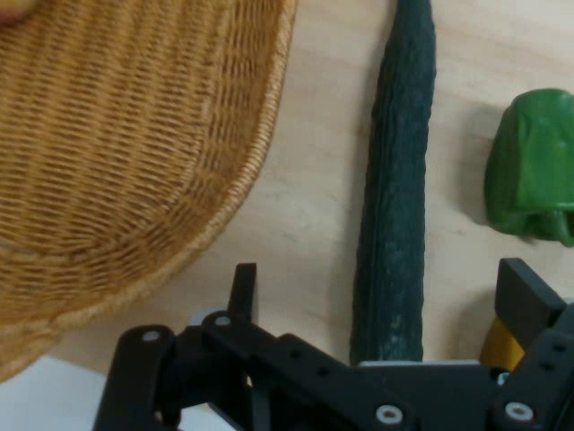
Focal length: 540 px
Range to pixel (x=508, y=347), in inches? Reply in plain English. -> The camera sees pixel (x=508, y=347) at a depth of 10.8 inches.
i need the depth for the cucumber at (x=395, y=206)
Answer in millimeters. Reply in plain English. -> The range from the camera to the cucumber at (x=395, y=206) is 288 millimeters.
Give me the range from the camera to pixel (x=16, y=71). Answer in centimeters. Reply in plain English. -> The distance from the camera to pixel (x=16, y=71) is 32.9 centimeters.
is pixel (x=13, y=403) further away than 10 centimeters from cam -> Yes
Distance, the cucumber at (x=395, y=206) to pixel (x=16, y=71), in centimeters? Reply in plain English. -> The vector from the cucumber at (x=395, y=206) to pixel (x=16, y=71) has a length of 23.8 centimeters.
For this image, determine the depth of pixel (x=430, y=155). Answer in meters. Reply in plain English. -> From the viewpoint of this photo, pixel (x=430, y=155) is 0.325 meters away.
